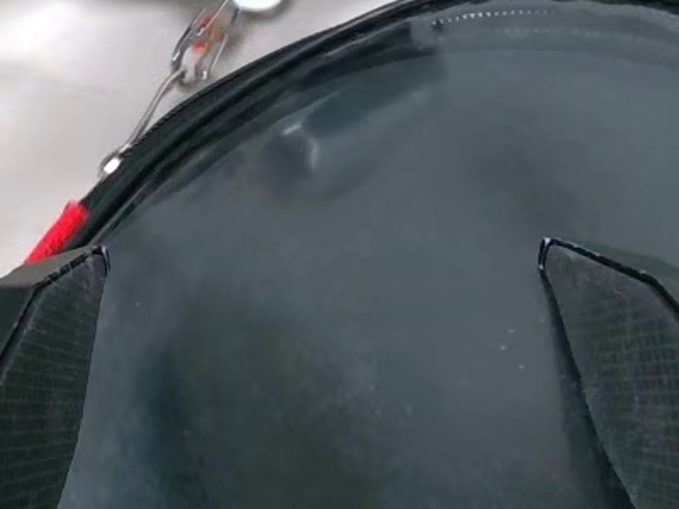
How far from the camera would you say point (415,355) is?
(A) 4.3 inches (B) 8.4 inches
A
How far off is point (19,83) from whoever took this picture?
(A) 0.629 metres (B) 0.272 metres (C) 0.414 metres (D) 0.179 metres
D
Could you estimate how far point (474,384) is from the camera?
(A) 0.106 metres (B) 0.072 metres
A
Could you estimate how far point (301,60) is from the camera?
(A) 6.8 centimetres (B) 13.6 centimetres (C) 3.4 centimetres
B
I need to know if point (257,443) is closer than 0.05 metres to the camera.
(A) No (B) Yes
A
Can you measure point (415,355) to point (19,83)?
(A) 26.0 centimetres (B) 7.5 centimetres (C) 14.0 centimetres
C
